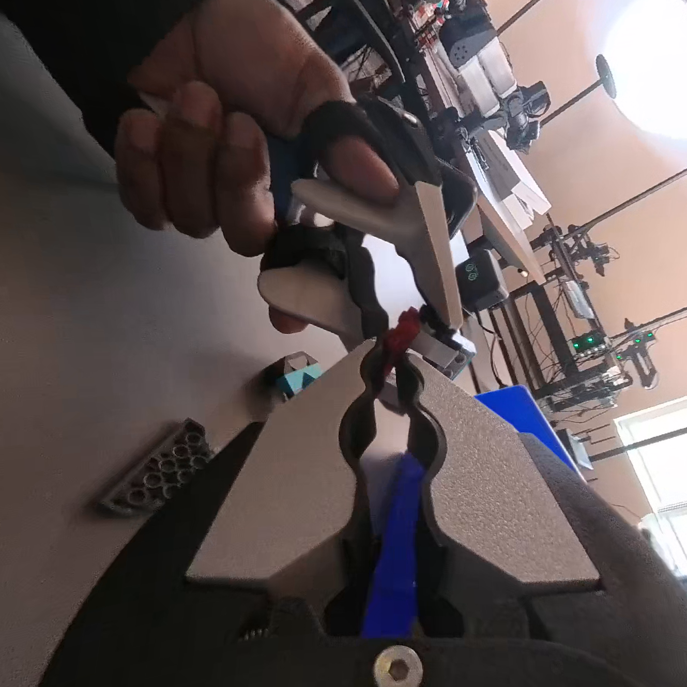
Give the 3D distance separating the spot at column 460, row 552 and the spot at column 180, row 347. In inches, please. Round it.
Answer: 7 in
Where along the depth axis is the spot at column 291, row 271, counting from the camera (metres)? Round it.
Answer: 0.20 m
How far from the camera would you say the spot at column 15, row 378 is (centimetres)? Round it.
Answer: 15 cm
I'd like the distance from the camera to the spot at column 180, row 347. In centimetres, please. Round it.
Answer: 21 cm
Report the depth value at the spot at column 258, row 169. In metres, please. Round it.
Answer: 0.18 m
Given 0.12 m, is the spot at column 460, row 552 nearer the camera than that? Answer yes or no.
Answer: yes
